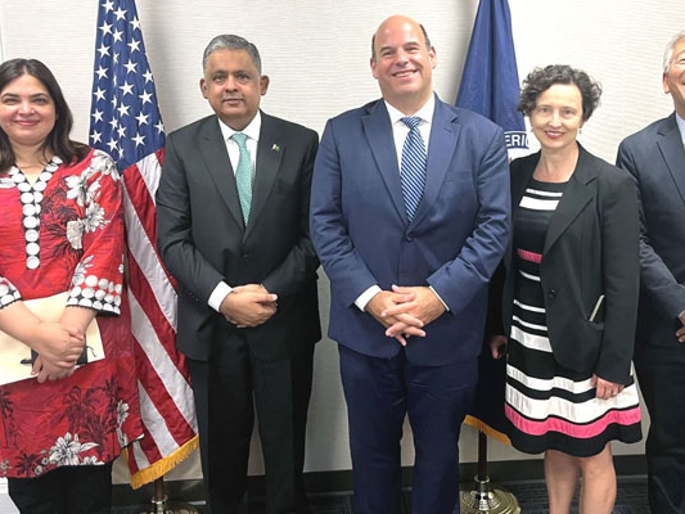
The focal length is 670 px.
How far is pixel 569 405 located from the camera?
214cm

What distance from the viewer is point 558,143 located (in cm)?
209

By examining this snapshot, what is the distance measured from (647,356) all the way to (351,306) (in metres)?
1.14

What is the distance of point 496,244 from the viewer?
2078 mm

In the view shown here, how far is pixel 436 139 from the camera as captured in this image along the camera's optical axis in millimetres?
2148

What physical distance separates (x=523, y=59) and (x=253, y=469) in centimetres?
222

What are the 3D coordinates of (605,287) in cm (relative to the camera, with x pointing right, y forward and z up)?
(84, 209, -10)

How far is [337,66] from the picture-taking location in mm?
2903

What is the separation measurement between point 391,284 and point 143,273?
110 cm

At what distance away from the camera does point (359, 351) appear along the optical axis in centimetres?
222

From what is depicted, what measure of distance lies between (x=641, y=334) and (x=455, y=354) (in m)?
0.78

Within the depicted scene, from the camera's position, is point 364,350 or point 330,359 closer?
point 364,350

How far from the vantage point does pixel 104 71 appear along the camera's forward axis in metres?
2.64

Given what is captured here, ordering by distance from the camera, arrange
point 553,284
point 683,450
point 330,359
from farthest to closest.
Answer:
point 330,359 → point 683,450 → point 553,284

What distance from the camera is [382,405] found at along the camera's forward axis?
2279 millimetres

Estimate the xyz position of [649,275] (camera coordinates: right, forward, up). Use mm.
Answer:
(1067, 2282, -65)

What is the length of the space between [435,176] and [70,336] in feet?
4.30

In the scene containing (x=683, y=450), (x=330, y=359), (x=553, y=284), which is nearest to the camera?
(x=553, y=284)

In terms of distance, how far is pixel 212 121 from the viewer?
2.48 meters

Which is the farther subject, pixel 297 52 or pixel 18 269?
pixel 297 52

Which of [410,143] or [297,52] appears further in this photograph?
[297,52]

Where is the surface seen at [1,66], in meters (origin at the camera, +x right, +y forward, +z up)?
(-1.14, 2.32, 0.64)

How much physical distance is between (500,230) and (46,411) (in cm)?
163
